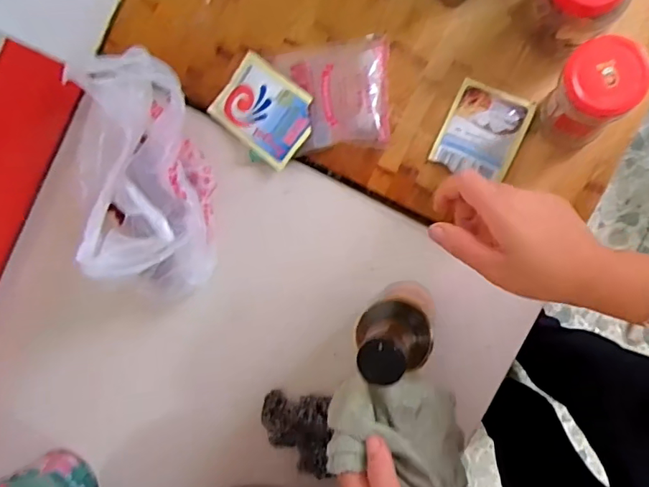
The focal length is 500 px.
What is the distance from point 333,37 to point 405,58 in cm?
8.7

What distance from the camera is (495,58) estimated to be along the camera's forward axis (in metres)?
0.544

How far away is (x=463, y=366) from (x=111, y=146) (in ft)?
1.503

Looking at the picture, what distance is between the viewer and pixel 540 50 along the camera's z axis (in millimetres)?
513

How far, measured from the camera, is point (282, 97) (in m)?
0.572

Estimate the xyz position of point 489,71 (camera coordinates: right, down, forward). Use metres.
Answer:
(0.183, -0.191, 0.544)

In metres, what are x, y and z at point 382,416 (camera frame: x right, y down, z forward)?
(0.049, 0.145, 0.416)

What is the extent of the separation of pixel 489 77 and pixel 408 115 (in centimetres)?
10.0

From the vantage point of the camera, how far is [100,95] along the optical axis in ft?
1.821

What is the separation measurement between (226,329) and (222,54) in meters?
0.333

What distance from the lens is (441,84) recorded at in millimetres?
546

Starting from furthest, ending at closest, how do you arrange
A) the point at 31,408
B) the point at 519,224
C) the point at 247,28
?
the point at 31,408, the point at 247,28, the point at 519,224

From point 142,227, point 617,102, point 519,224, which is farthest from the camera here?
point 142,227

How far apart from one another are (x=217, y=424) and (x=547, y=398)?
654 mm

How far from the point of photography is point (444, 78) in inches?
21.48

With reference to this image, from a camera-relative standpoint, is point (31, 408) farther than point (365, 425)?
Yes

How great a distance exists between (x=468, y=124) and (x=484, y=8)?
0.133 metres

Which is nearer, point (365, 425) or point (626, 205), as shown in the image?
point (365, 425)

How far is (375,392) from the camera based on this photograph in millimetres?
417

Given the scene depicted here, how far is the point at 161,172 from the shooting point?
1.720 feet

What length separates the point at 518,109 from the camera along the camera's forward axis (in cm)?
52.4

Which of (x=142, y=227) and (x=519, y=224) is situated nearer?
(x=519, y=224)

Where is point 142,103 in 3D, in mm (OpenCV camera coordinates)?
(-204, -157, 581)
